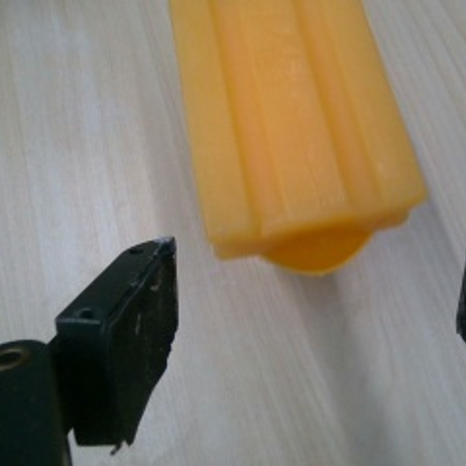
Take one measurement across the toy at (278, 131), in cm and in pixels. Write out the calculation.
Real size ≈ 7.1 cm
Endpoints: (191, 145), (400, 113)
Size in pixels = sqrt((400 - 191)^2 + (145 - 113)^2) = 211 px
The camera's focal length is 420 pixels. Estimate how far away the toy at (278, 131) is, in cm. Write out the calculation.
Distance = focal length * real size / size in pixels = 420 * 7.1 / 211 = 14.1 cm
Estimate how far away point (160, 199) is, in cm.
22.6
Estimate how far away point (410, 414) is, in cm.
19.2
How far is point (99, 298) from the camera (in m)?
0.072
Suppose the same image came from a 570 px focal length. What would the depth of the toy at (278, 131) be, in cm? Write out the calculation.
Distance = focal length * real size / size in pixels = 570 * 7.1 / 211 = 19.2 cm
